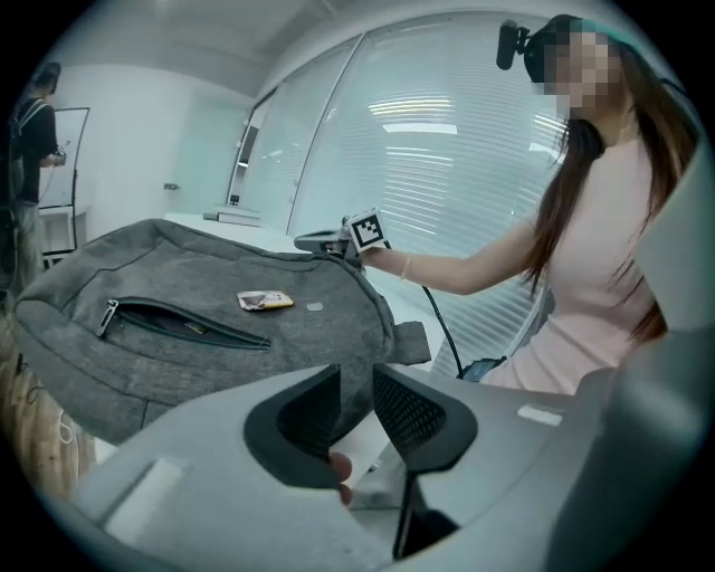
From this vantage point, how far off is pixel column 381, row 210? No need to be exact.
0.55 m
Distance from camera to pixel column 430, row 219 minus distance to pixel column 412, row 260: what is it? No need to be exact.
0.15 m
Give me the depth of pixel column 499, row 318. No need to be exact.
0.36 m
What distance separates pixel column 499, row 169 from the camera? No need to be exact.
0.32 m
Looking at this photo, what's the depth of pixel column 482, row 341? No need to be exact.
0.39 m
Tell me how far into the scene pixel column 457, row 230 sits, measured from the camera. No need to be exact.
0.42 m
